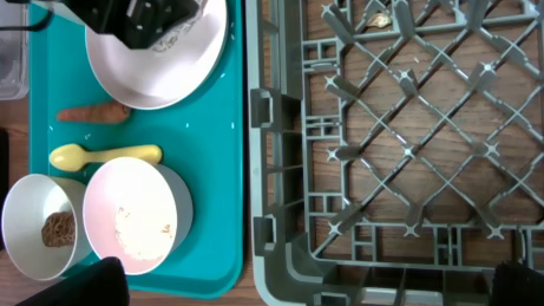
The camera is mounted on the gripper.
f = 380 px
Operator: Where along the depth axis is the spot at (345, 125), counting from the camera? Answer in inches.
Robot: 13.9
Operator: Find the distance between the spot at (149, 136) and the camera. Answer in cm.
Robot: 45.0
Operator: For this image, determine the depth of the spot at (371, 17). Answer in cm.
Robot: 33.8
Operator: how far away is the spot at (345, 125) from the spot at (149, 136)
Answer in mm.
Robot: 229
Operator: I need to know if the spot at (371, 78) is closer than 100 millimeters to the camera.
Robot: No.
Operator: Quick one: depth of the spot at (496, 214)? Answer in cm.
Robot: 30.1
